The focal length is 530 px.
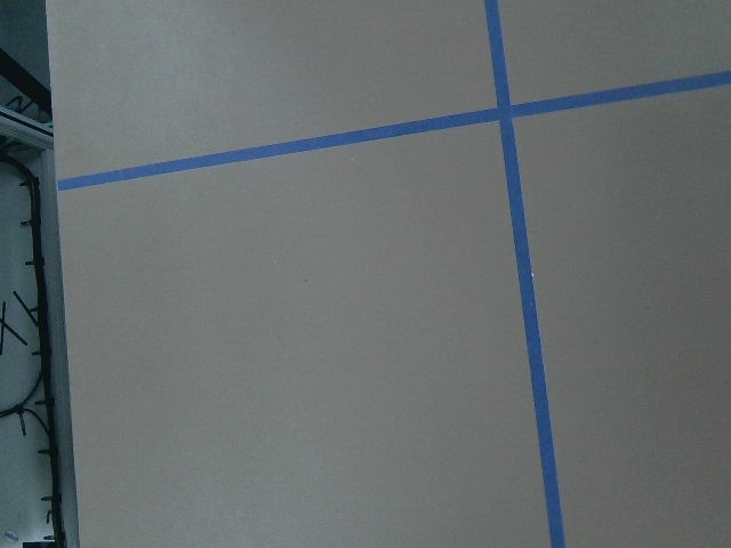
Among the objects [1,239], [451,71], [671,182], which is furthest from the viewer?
[1,239]

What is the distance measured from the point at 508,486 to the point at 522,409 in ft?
0.20

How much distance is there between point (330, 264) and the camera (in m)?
0.43

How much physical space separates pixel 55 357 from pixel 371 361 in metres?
1.16

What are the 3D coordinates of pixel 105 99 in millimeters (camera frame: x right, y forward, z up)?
(-233, 474, 158)

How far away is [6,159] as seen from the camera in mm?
1328

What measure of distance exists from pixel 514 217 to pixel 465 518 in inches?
9.23

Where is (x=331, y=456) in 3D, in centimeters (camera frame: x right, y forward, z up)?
(-2.7, 42.6, -14.5)

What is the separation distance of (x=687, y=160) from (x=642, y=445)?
21.2 centimetres

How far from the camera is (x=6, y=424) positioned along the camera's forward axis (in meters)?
1.28

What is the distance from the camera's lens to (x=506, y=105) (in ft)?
1.35

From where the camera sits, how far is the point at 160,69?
46.6 cm

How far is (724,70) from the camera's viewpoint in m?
0.39

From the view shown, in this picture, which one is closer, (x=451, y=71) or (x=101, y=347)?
(x=451, y=71)

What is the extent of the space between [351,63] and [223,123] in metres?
0.12

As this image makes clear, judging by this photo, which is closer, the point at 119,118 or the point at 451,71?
the point at 451,71

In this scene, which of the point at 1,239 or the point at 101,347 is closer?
the point at 101,347

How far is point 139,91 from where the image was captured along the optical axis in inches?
18.44

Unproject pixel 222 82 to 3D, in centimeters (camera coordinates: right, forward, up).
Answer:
(-12.3, 45.5, 16.6)

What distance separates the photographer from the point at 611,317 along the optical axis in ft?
1.29

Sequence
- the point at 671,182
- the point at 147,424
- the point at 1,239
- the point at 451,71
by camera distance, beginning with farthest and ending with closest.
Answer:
1. the point at 1,239
2. the point at 147,424
3. the point at 451,71
4. the point at 671,182

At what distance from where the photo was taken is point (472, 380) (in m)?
0.41

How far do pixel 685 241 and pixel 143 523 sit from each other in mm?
490
